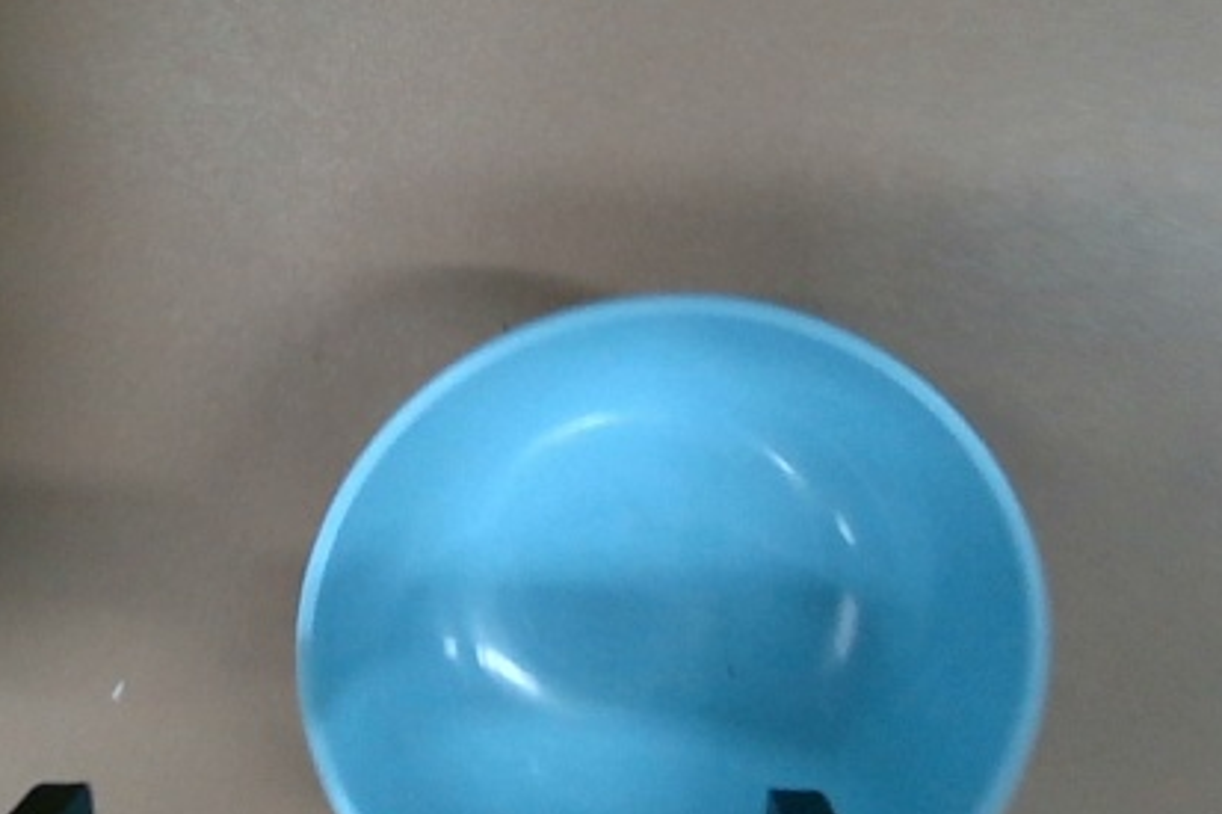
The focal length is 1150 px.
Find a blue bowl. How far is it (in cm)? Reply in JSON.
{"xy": [679, 557], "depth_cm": 24.5}
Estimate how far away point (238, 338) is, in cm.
24.6
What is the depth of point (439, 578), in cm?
23.8
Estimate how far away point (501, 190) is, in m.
0.240
